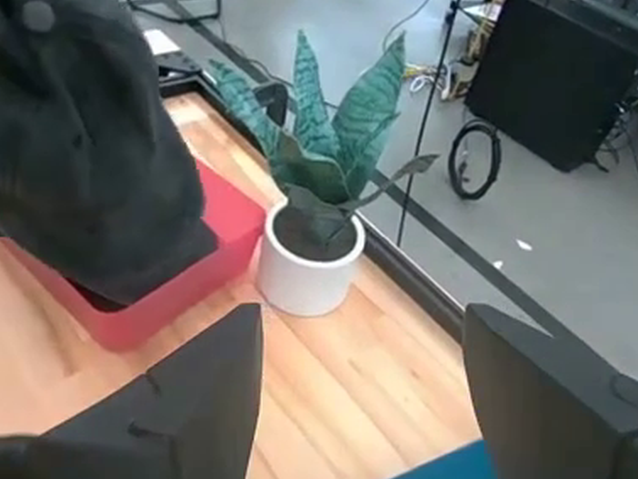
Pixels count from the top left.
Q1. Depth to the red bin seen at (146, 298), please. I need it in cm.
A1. 43.9 cm

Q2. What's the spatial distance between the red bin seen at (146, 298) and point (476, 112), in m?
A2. 2.349 m

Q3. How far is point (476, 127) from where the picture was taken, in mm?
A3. 2016 mm

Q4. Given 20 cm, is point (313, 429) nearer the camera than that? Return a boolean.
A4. false

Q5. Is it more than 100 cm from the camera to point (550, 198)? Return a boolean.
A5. true

